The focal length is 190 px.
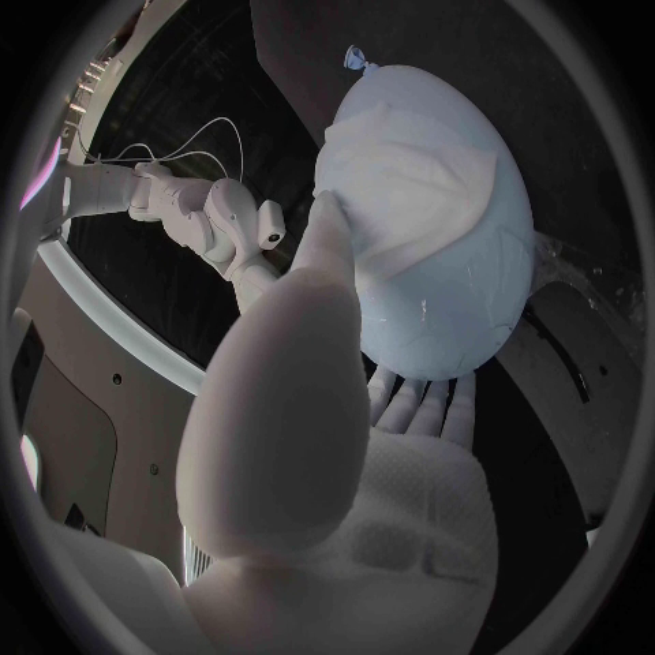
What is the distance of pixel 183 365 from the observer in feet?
4.136

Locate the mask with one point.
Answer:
[410, 171]

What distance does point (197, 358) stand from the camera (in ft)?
4.480

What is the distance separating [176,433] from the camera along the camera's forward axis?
0.980 m

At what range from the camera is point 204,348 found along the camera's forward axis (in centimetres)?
131.9

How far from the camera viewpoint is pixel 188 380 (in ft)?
4.129
